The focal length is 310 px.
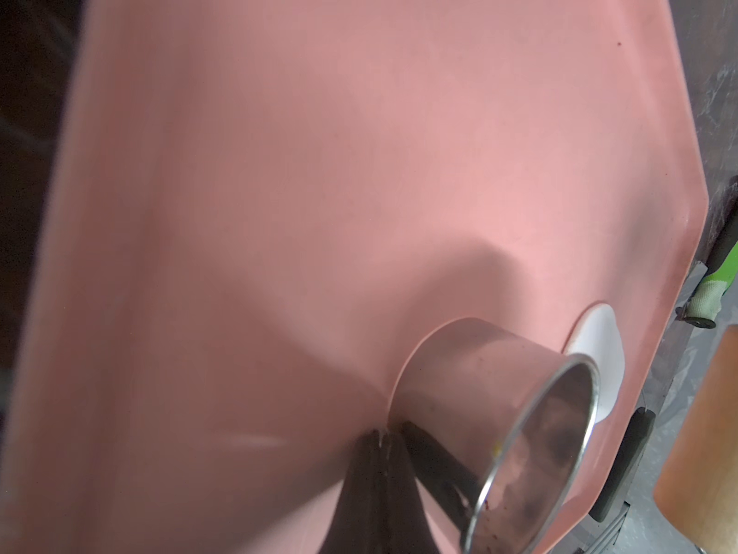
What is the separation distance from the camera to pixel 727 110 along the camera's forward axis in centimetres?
26.2

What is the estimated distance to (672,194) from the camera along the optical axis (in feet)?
0.713

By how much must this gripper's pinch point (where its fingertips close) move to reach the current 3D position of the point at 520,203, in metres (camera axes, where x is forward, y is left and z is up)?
(0.011, -0.050, 0.074)

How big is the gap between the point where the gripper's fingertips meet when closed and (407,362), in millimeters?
27

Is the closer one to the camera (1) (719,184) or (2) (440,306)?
(2) (440,306)

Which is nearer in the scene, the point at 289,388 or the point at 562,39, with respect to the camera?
the point at 289,388

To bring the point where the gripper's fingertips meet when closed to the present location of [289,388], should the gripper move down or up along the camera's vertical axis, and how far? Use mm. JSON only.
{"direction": "up", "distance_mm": 25}

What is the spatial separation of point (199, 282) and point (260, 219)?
0.051 ft

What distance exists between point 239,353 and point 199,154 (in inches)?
1.45

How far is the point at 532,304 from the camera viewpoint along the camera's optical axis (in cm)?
13.1

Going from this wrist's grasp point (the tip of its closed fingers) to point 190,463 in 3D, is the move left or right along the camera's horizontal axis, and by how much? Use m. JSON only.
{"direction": "left", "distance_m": 0.040}

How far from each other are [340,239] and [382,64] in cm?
3.6

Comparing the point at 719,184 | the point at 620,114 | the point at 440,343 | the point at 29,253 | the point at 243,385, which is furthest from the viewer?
the point at 719,184

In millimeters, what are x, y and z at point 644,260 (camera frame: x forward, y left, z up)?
(219, -200, 11)

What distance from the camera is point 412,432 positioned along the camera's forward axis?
0.088m

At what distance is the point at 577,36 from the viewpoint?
0.333ft

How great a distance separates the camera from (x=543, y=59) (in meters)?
0.094

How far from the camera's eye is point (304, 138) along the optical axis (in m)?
0.061

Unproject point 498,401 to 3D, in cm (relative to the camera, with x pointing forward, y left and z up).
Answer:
(7.5, -3.2, -2.8)

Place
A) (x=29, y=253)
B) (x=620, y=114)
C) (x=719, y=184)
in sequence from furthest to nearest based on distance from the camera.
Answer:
(x=719, y=184), (x=620, y=114), (x=29, y=253)

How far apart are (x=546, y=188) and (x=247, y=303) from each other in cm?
11.0

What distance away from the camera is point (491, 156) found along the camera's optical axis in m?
0.092

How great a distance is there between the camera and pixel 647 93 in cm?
14.2

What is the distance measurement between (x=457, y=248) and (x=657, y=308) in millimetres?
291

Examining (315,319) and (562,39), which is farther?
(562,39)

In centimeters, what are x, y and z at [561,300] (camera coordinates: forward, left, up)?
(14.9, -9.4, -1.1)

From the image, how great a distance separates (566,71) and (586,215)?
65 mm
